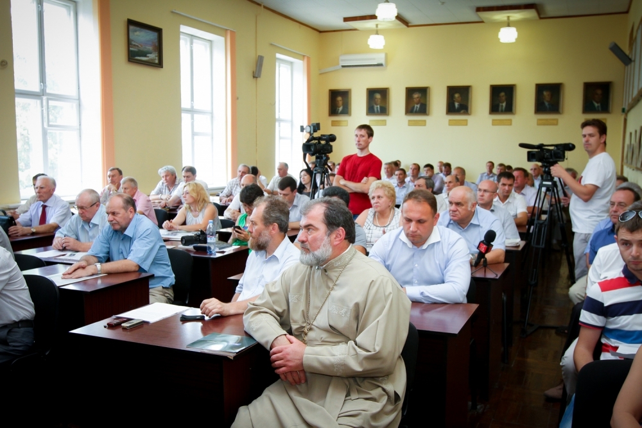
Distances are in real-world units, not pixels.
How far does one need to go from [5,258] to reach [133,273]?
962 mm

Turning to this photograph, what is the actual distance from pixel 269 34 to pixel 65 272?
9.45 meters

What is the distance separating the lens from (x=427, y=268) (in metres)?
3.26

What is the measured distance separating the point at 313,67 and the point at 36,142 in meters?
7.83

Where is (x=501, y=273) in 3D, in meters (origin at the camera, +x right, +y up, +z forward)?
(1.22, -0.40, 3.70)

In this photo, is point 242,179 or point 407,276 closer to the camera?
point 407,276

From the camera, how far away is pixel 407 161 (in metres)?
13.8

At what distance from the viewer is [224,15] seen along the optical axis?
10.5 metres

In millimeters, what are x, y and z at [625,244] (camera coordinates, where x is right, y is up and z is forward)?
(1197, -121, 2154)

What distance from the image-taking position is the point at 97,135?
831 centimetres

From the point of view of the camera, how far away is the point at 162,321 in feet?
8.59

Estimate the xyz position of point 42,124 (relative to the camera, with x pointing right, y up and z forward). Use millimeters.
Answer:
(-3948, 1275, 7777)

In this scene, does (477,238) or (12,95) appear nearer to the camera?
(477,238)

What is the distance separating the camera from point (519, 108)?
12.8 m

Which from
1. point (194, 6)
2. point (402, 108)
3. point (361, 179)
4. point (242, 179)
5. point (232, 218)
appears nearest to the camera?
point (361, 179)

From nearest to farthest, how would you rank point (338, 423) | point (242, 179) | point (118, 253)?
point (338, 423) → point (118, 253) → point (242, 179)

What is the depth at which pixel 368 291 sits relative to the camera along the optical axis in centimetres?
217

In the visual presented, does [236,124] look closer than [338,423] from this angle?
No

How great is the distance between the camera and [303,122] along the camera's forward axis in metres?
13.8

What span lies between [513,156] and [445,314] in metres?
11.0

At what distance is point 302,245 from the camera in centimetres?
236

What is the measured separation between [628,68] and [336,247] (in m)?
10.8

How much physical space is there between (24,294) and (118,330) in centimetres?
91
